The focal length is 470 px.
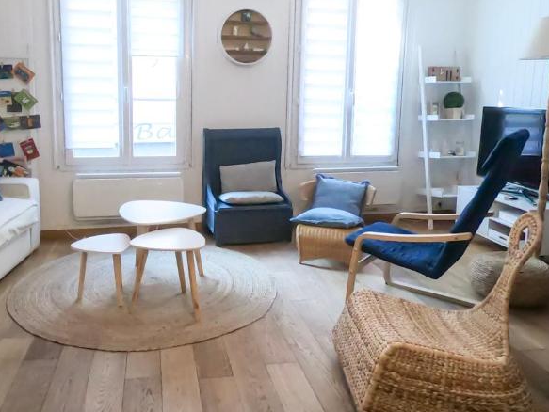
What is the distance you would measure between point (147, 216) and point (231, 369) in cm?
116

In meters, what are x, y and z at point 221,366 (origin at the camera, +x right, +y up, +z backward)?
(-0.26, -0.76, -2.28)

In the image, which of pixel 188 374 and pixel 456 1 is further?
pixel 456 1

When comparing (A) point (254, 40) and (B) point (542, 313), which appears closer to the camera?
(B) point (542, 313)

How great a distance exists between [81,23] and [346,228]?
275 centimetres

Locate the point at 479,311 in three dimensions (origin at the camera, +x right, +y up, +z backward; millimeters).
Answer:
(914, -469, -2287)

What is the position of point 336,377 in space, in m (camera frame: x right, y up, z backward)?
(0.27, -0.78, -2.27)

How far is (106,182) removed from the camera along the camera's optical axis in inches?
154

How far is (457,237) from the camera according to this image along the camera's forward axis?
2.61 metres

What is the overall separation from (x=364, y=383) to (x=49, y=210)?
310 cm

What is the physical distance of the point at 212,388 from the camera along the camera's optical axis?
6.95 feet

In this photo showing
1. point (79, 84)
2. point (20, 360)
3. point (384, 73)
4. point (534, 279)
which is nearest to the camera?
point (20, 360)

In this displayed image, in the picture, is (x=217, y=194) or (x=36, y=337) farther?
(x=217, y=194)

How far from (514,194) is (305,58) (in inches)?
82.5

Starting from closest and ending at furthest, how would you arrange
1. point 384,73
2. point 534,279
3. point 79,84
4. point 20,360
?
1. point 20,360
2. point 534,279
3. point 79,84
4. point 384,73

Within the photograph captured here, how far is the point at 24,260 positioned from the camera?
3.36m

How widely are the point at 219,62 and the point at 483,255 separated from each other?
2.60 m

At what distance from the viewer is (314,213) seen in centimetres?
371

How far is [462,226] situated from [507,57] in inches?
100

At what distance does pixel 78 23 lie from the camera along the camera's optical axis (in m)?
3.67

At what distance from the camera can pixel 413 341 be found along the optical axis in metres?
1.95

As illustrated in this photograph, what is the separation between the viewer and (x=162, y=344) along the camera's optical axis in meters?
2.40

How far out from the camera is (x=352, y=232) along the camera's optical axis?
11.2 ft
